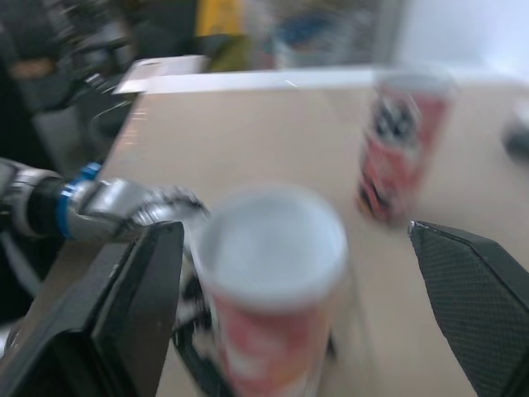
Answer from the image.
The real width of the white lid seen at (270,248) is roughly 7 centimetres.
